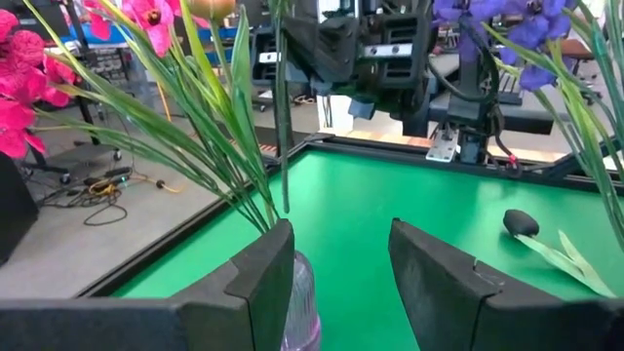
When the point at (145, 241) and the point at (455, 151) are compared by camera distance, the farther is the point at (145, 241).
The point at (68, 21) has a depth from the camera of 244.0 cm.
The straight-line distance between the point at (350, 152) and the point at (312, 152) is 9.3 cm.
